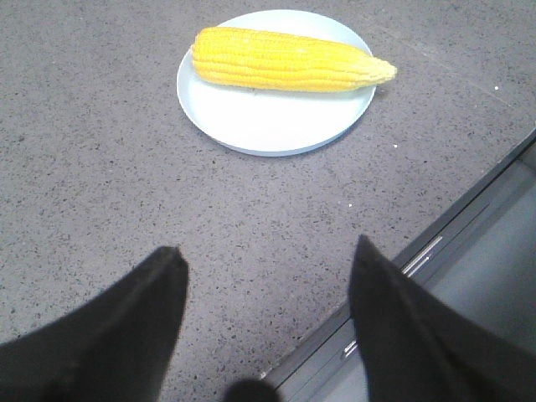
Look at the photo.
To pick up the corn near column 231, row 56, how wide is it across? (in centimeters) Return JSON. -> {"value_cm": 4.6}
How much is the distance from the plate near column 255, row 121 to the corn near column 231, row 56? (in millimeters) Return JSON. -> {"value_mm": 60}
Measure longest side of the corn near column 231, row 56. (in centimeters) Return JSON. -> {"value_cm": 17.9}
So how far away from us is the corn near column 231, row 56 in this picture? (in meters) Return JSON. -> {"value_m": 0.359}
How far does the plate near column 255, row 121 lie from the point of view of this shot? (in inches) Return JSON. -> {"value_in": 14.5}
